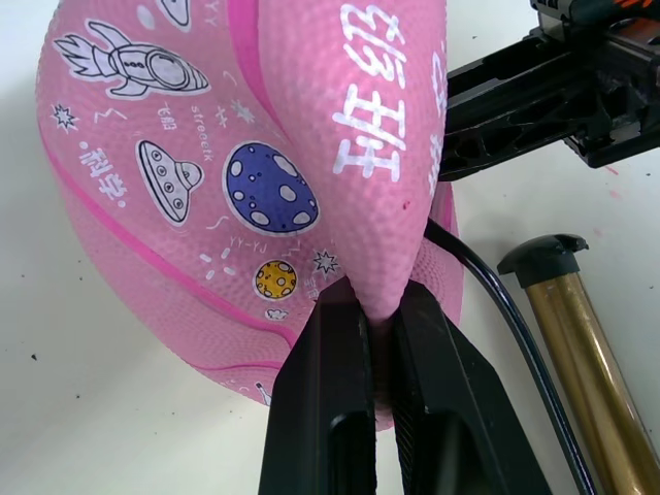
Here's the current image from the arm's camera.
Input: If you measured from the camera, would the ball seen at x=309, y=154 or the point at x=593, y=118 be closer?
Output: The ball seen at x=309, y=154
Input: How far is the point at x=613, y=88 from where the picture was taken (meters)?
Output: Around 0.106 m
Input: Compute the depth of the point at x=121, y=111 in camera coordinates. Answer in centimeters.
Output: Around 11.2 cm
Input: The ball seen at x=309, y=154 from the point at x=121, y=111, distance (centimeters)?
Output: Around 7.8 cm
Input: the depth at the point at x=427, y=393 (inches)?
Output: Around 2.3 in
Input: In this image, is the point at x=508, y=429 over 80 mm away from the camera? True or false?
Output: False
